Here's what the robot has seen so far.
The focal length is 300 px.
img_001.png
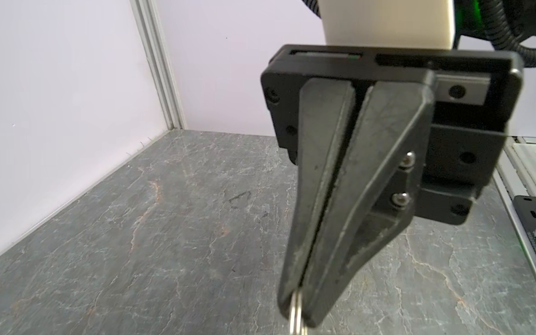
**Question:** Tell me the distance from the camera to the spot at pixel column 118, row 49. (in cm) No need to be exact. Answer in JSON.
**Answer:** {"value_cm": 70}

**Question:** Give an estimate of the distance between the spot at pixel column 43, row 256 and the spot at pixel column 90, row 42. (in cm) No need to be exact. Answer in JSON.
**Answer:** {"value_cm": 39}

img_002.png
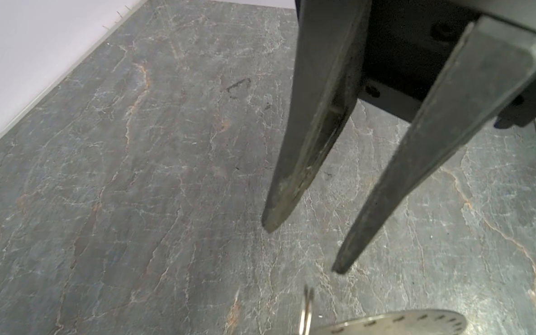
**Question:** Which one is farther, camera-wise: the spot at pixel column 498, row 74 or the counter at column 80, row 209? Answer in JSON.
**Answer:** {"value": "counter at column 80, row 209"}

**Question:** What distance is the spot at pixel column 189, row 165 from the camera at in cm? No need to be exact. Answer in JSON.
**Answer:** {"value_cm": 40}

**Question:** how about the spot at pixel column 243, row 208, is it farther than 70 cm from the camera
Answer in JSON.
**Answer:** {"value": false}

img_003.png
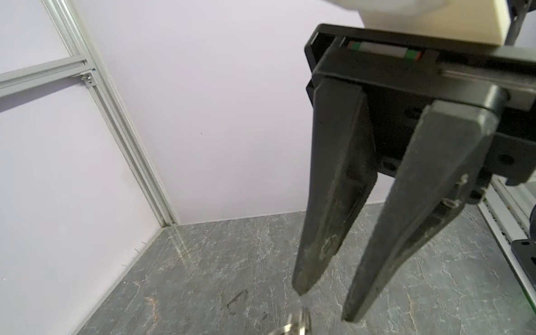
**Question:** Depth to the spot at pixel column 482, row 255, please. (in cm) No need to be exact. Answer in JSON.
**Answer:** {"value_cm": 42}

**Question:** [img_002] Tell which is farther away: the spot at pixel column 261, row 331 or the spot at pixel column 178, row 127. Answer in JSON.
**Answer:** {"value": "spot at pixel column 178, row 127"}

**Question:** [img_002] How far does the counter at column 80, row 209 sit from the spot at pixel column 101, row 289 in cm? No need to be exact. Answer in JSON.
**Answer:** {"value_cm": 10}

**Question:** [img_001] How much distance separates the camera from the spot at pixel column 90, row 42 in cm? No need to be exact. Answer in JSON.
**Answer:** {"value_cm": 63}

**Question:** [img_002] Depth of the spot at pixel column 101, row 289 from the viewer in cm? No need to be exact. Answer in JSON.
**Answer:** {"value_cm": 31}

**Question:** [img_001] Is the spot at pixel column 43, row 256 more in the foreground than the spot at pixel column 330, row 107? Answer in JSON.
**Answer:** {"value": false}

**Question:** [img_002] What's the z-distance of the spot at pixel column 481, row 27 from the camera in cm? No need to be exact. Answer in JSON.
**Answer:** {"value_cm": 8}

